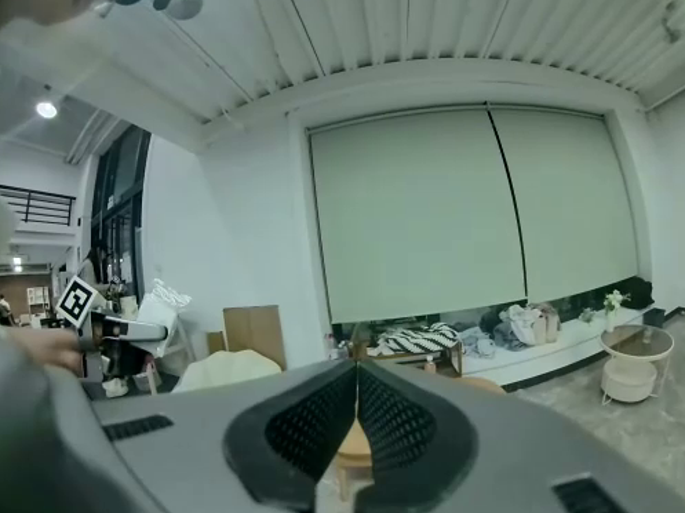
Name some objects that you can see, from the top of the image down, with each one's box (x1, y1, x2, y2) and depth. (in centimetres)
1. white roller blind: [310, 110, 524, 323], 169.0 cm
2. pile of clothes: [456, 303, 560, 359], 143.6 cm
3. black and white striped cloth: [379, 323, 458, 353], 119.1 cm

